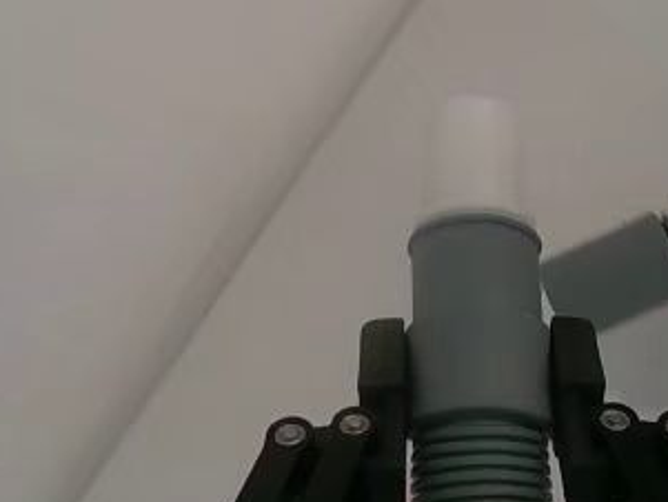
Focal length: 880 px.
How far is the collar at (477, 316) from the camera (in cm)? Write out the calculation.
Actual size ≈ 2.3 cm
Endpoints: (413, 318), (542, 315)
Apparent size = sqrt((542 - 413)^2 + (318 - 315)^2) = 129 px
Distance = focal length * actual size / apparent size = 880 * 2.3 / 129 = 15.7 cm
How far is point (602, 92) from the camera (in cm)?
37.4
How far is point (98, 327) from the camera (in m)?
0.36
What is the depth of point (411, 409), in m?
0.15
